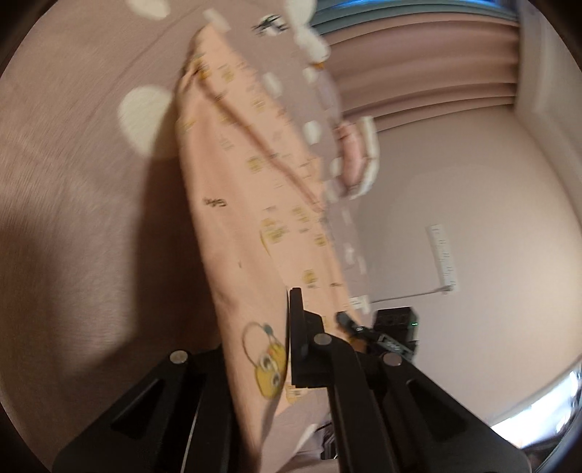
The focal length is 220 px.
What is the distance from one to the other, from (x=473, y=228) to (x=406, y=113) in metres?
0.978

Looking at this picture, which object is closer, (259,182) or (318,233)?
(259,182)

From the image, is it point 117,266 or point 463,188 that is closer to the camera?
point 117,266

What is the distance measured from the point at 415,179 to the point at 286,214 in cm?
137.2

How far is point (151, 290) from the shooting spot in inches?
4.16

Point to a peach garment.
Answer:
[251, 204]

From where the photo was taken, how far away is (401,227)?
1262 millimetres

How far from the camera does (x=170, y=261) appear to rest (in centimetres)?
12.4

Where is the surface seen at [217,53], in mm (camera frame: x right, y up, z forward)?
(-97, 240, 204)

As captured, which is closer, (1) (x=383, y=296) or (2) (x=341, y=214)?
(2) (x=341, y=214)

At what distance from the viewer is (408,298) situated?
3.660 ft

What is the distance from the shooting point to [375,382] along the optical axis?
0.218 ft

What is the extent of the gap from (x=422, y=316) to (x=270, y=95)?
125.1 cm

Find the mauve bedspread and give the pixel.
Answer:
(73, 226)

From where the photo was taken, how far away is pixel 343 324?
30.0cm

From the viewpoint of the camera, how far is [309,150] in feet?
1.907

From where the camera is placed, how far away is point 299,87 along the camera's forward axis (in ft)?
1.632

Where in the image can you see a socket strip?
[444,255]

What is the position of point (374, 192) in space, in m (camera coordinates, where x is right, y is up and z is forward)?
(0.559, 0.309, 1.424)

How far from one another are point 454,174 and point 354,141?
1.036 metres
